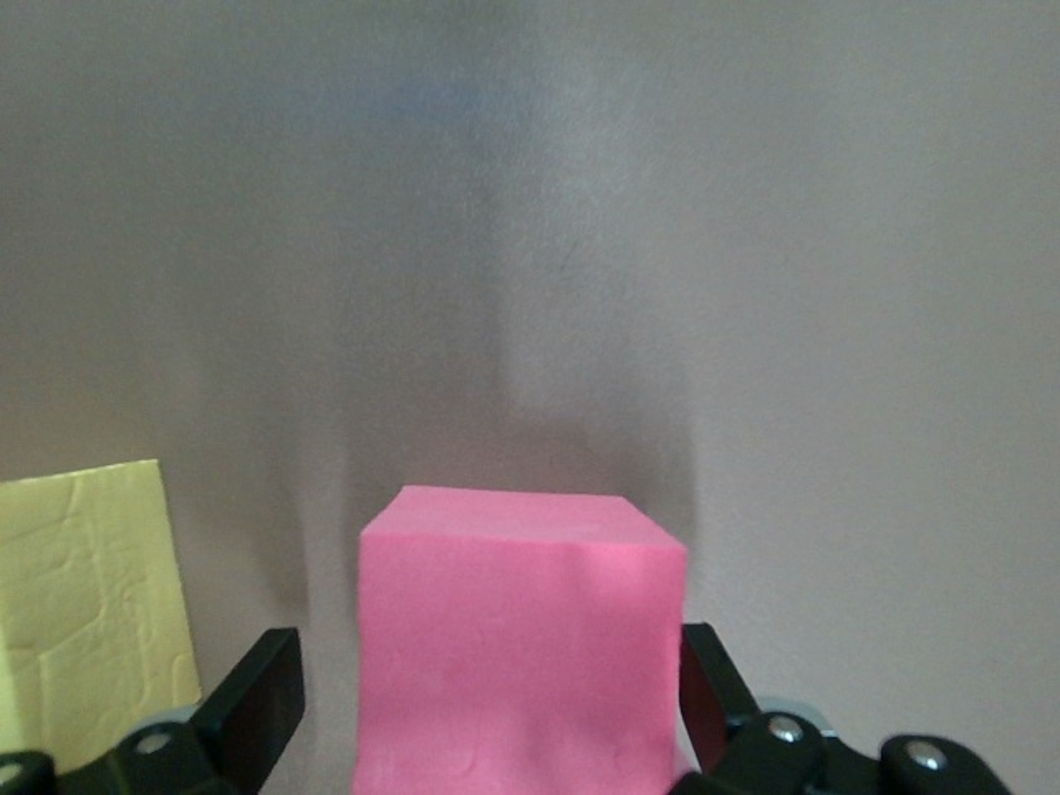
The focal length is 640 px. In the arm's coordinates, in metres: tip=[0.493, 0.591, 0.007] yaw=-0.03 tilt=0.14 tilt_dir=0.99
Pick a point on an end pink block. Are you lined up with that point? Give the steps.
End pink block: at (519, 656)
Spot straight below the gripper: (491, 633)
Offset right in the picture ≈ 0.005 m
Offset up in the picture ≈ 0.013 m (measured in the arm's xy plane; from this camera angle, the point appears below the landing spot)
Picture right, in the arm's axes = (cos(yaw), sin(yaw)) = (cos(-0.03), sin(-0.03)) = (1.000, -0.030)
Picture up, in the arm's axes = (-sin(yaw), cos(yaw)) = (0.030, 1.000)
Move = offset right × picture right + offset up × picture up = 0.005 × (1.000, -0.030) + 0.013 × (0.030, 1.000) = (0.005, 0.013) m
Target = tip + move = (0.493, 0.591) + (0.005, 0.013) = (0.498, 0.604) m
Length of the move = √(0.005² + 0.013²) = 0.014 m
Lined up (within 0.02 m)? 0.014 < 0.02, so yes
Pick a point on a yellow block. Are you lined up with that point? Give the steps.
Yellow block: at (91, 578)
Spot straight below the gripper: (491, 633)
Offset right in the picture ≈ -0.085 m
Offset up in the picture ≈ 0.022 m
Picture right, in the arm's axes = (cos(yaw), sin(yaw)) = (cos(-0.03), sin(-0.03)) = (1.000, -0.030)
Picture up, in the arm's axes = (-sin(yaw), cos(yaw)) = (0.030, 1.000)
Move = offset right × picture right + offset up × picture up = -0.085 × (1.000, -0.030) + 0.022 × (0.030, 1.000) = (-0.084, 0.025) m
Target = tip + move = (0.493, 0.591) + (-0.084, 0.025) = (0.409, 0.616) m
Length of the move = √((-0.084)² + 0.025²) = 0.088 m
Lined up (within 0.02 m)? 0.088 ≥ 0.02, so no
